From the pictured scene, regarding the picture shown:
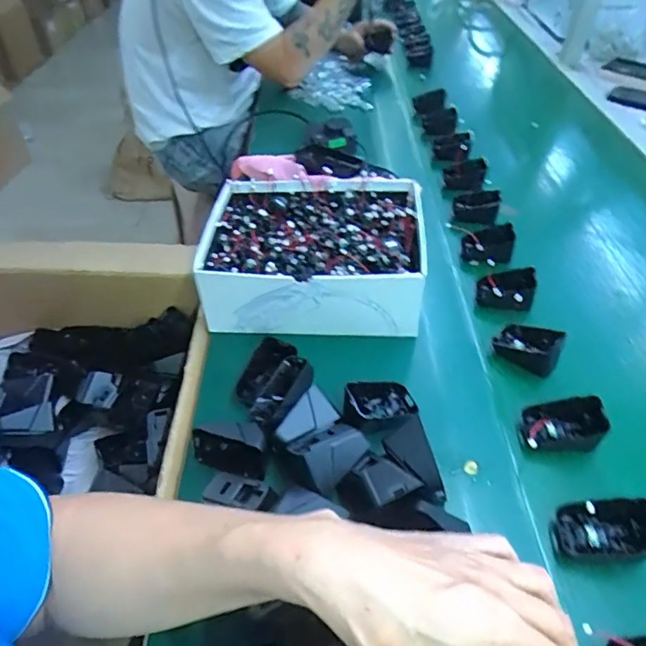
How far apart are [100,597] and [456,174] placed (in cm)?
73.3

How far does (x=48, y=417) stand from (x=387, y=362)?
0.42m

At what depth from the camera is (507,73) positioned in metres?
1.73

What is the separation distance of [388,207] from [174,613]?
0.51 metres

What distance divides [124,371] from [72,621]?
1.374ft

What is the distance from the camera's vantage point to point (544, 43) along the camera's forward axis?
1374mm

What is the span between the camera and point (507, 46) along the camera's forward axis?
5.800 feet

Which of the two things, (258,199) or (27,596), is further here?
(258,199)

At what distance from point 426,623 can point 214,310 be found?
40.3cm

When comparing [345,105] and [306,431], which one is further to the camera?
[345,105]

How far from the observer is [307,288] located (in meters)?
0.52

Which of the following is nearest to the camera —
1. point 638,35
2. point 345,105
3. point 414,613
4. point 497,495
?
point 414,613

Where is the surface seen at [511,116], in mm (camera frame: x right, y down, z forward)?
(628, -686, 1678)

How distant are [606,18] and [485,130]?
49.2 centimetres

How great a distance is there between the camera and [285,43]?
1206mm

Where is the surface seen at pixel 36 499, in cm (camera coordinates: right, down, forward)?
(-16.4, 10.1, 29.0)

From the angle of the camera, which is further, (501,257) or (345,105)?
(345,105)

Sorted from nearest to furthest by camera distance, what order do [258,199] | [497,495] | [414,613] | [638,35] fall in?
[414,613]
[497,495]
[258,199]
[638,35]

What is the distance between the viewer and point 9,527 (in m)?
0.26

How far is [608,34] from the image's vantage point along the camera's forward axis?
127.6 centimetres

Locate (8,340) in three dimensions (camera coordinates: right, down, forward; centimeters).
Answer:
(-45.9, 2.6, 73.8)

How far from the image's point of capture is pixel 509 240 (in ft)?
2.17

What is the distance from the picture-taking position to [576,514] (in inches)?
16.45
